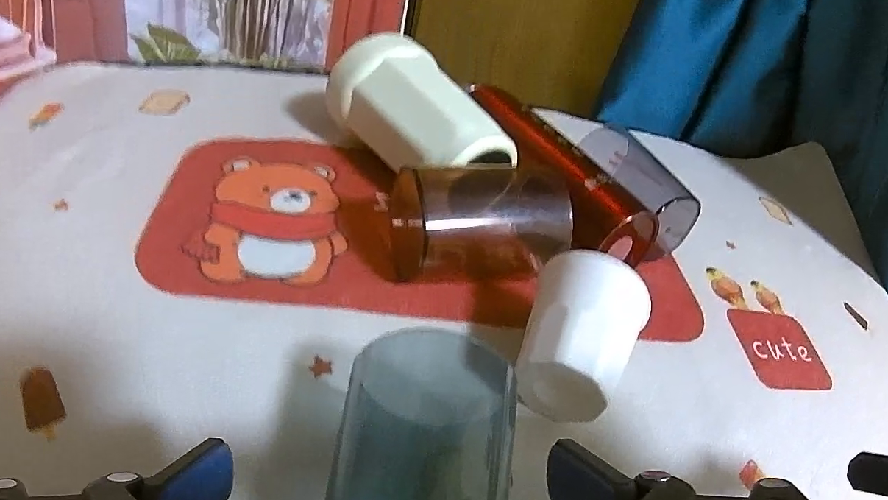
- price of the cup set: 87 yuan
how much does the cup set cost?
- 87 yuan
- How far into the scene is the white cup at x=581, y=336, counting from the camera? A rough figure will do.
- Looks like 24 cm.
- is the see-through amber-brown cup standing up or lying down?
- it's lying on its side.
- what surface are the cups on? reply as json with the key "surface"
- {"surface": "white cloth with a cartoon print"}
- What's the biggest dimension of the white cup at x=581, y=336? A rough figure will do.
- Approximately 9 cm.
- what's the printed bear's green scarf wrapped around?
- its neck, but the scarf is red
